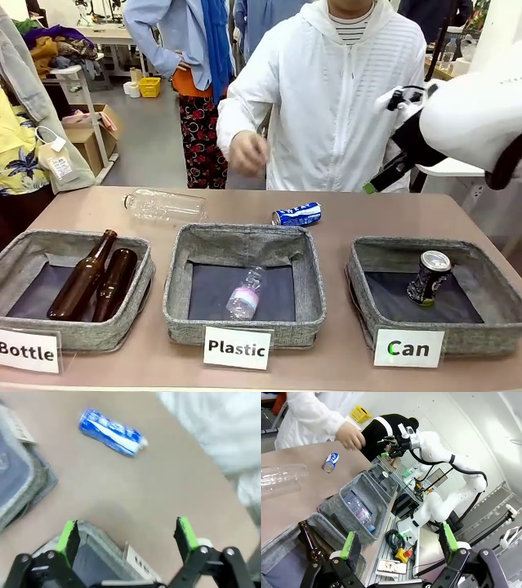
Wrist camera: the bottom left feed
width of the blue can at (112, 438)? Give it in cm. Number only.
5.4
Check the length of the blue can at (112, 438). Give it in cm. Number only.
13.6
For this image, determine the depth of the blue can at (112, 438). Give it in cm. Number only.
35.1
